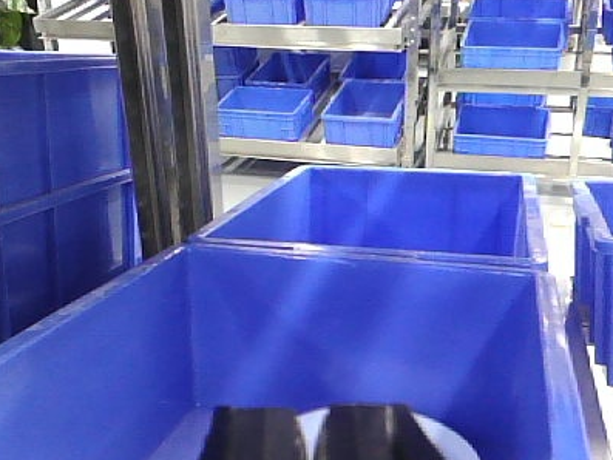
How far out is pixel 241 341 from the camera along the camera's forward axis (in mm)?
725

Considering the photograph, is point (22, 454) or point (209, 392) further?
point (209, 392)

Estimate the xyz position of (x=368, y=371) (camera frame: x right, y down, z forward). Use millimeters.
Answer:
(57, 130, 698)

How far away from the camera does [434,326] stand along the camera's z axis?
2.212 feet

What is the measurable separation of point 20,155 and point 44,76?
0.10 meters

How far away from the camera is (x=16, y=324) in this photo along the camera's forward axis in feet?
2.76

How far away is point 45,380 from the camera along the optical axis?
50.5 centimetres

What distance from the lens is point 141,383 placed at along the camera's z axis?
2.104 ft

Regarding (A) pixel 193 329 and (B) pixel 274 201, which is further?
(B) pixel 274 201

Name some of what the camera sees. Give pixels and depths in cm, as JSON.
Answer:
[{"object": "large blue bin", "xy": [42, 446], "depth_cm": 50.5}]

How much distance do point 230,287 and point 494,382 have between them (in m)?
0.25

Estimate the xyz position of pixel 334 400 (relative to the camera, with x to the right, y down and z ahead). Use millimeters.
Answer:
(27, 164, 726)

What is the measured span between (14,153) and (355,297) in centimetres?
41.2

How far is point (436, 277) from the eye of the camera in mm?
666

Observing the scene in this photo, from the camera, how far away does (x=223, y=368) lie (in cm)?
73.5

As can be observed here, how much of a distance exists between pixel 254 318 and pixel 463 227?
505 mm

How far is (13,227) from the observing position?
82.8 cm

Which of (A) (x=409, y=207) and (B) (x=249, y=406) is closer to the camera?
(B) (x=249, y=406)
